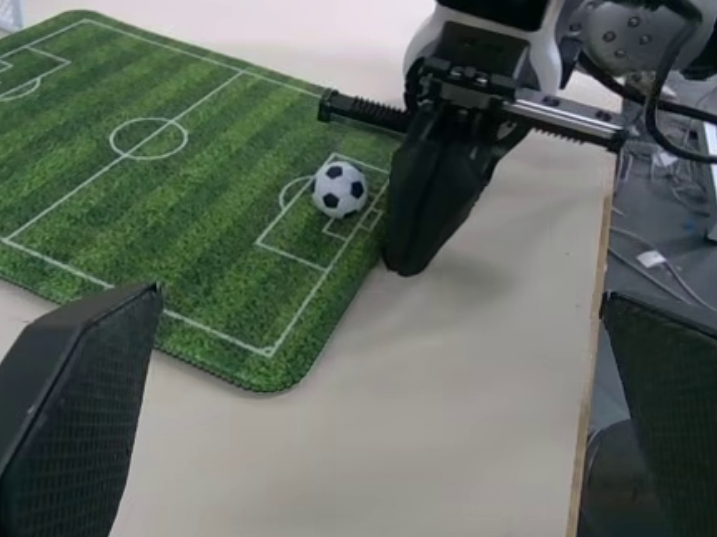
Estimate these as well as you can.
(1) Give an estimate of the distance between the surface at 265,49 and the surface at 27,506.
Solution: approx 364 millimeters
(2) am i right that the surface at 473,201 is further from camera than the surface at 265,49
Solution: no
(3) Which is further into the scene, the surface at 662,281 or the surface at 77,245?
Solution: The surface at 662,281 is farther.
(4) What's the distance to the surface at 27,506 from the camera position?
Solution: Depth: 60 millimeters.
